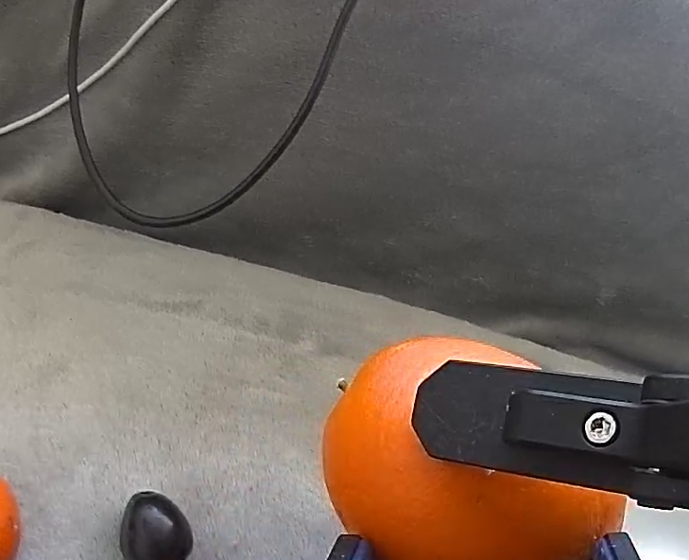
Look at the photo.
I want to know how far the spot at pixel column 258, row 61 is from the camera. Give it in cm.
approximately 21.9 centimeters
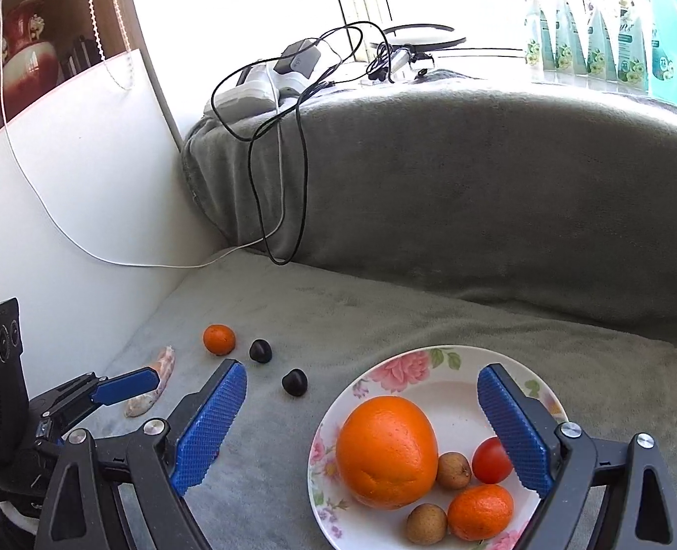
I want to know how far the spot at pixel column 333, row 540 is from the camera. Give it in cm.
approximately 13.2 centimeters
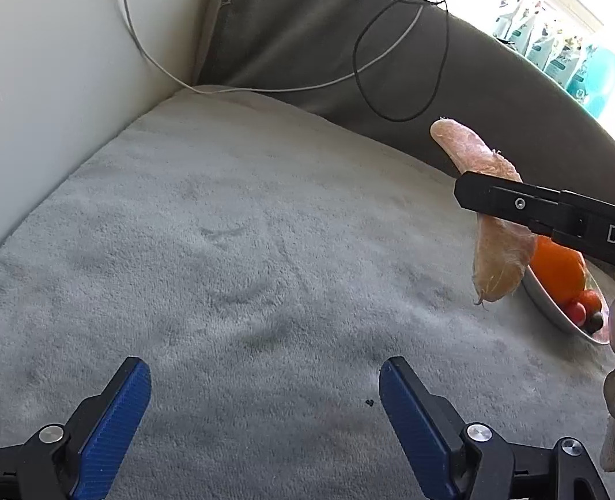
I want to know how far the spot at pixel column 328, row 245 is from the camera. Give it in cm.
approximately 23.9 centimeters
